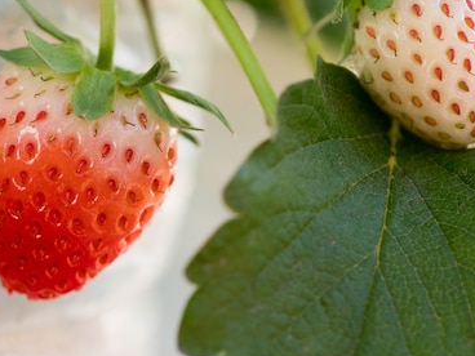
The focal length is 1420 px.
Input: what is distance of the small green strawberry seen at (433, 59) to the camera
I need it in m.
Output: approximately 0.223 m
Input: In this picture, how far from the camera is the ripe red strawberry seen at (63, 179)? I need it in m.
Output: approximately 0.218 m
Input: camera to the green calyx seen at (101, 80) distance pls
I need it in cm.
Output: approximately 22.0 cm
